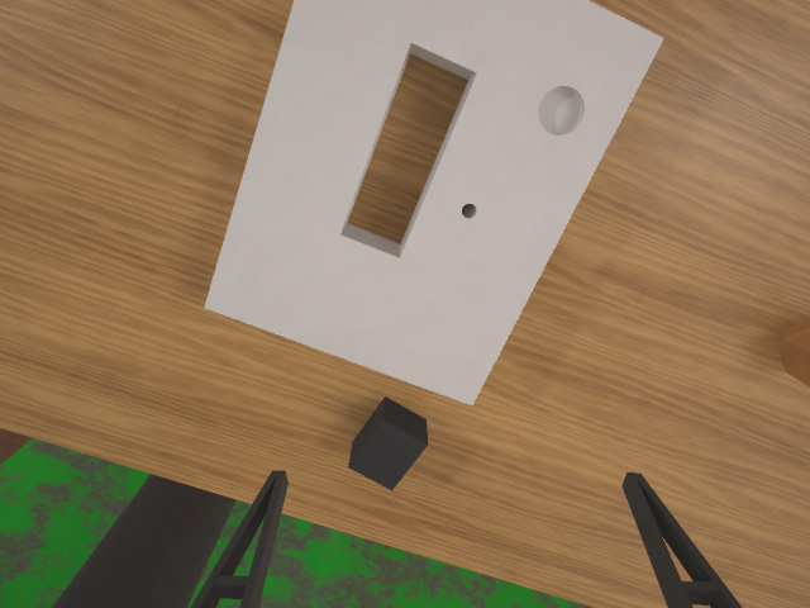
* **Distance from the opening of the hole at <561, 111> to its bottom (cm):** 0.6
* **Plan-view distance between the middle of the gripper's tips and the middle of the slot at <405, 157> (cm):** 8.1
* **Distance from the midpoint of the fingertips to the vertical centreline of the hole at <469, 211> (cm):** 5.9
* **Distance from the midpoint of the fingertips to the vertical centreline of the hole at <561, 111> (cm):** 10.9
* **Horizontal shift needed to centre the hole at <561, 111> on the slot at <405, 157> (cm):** 6.6
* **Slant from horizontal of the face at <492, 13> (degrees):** 0
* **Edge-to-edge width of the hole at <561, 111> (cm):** 1.9
